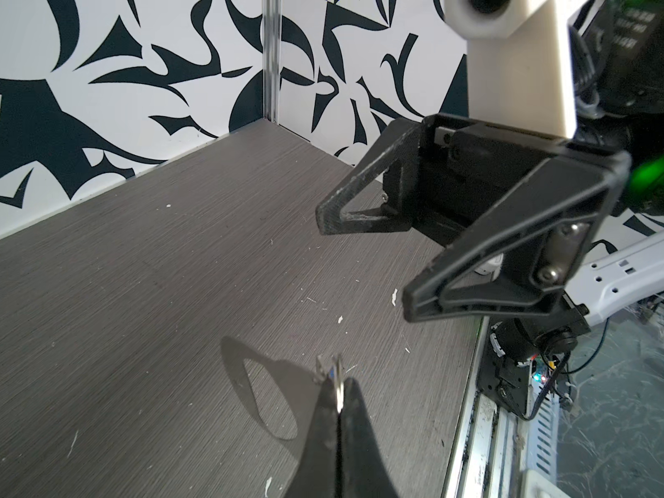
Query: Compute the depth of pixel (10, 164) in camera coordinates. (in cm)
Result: 43.9 centimetres
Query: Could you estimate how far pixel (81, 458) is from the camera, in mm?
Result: 308 millimetres
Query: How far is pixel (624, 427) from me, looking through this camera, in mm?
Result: 419 millimetres
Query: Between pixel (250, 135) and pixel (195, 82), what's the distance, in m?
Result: 0.170 metres
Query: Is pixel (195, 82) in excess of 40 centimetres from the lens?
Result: yes
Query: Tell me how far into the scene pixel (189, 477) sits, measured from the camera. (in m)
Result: 0.312 metres
